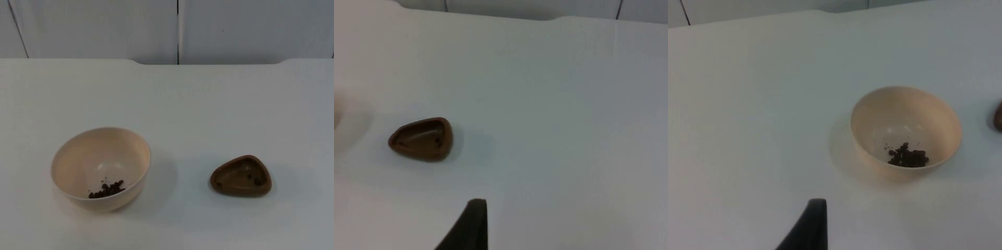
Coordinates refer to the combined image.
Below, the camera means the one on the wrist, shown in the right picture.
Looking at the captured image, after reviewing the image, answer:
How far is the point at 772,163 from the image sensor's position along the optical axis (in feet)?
1.521

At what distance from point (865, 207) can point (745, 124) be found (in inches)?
8.87

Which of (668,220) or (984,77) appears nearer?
(668,220)

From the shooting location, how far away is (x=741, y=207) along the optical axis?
0.418m

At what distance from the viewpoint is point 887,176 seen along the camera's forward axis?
0.434 metres

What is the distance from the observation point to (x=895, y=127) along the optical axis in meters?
0.498

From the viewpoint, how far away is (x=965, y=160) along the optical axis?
1.564 feet

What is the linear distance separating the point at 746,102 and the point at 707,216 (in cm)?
20.3

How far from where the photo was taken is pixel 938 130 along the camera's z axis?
18.36 inches

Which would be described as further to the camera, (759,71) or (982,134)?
(759,71)

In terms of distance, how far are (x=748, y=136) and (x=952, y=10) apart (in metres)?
0.553

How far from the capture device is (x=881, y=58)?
635mm

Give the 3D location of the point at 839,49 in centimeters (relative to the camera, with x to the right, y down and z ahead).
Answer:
(0.9, -14.8, 65.0)

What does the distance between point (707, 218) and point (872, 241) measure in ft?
0.668

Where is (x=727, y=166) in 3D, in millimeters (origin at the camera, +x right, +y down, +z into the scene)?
(-149, 59, 458)

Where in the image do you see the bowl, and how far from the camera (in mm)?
[905, 131], 498 mm

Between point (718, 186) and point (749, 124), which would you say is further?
point (749, 124)

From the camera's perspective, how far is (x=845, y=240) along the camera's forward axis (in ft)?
1.287
